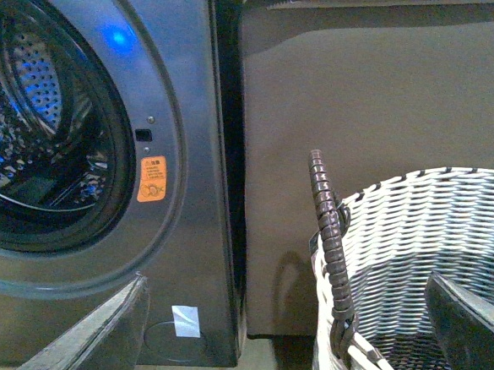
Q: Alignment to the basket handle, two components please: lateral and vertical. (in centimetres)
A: right: 4.4 centimetres and down: 8.1 centimetres
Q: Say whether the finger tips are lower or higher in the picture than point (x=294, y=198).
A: lower
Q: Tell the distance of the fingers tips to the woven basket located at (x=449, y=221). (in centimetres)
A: about 41.7 centimetres
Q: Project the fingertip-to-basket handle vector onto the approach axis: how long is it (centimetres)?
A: about 5.3 centimetres
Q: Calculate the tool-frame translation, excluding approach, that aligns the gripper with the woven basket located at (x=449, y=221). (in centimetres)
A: right: 24.8 centimetres and down: 16.5 centimetres
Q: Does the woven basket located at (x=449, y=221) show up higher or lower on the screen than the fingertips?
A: higher
